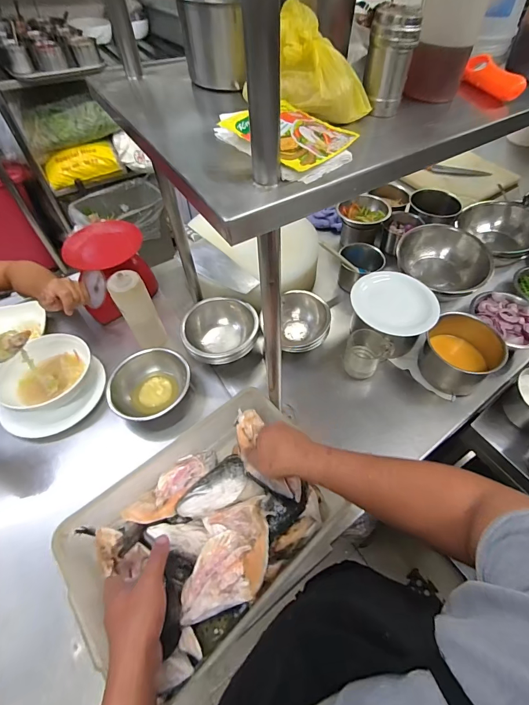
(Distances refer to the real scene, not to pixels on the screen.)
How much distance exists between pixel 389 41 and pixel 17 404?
835 millimetres

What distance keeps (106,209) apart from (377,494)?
185.7 centimetres

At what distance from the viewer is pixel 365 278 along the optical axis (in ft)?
2.373

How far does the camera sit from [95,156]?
159.1cm

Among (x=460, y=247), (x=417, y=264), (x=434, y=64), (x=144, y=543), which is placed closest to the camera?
(x=434, y=64)

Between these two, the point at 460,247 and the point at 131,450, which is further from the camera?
the point at 460,247

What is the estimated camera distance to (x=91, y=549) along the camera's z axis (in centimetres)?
57.2

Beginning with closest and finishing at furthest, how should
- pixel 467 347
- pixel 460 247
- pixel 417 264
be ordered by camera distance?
pixel 467 347 → pixel 460 247 → pixel 417 264

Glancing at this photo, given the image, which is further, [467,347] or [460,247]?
[460,247]

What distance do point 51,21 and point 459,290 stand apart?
78.03 inches

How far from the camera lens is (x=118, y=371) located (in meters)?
0.707

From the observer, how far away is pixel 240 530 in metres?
0.512

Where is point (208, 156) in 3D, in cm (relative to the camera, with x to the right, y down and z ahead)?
(-8.0, -28.8, 47.8)

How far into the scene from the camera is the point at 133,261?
82.3 centimetres

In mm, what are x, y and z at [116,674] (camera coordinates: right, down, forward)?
(-143, 314, 396)

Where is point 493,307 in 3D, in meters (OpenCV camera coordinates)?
(0.542, -0.107, 0.750)

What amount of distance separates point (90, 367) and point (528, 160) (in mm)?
1879

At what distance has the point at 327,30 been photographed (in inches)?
16.72

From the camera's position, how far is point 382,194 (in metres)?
1.025

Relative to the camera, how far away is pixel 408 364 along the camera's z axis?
0.756 meters

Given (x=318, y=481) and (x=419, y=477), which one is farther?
(x=318, y=481)

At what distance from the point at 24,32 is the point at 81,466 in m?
1.746

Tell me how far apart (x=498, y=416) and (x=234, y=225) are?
75.2 centimetres
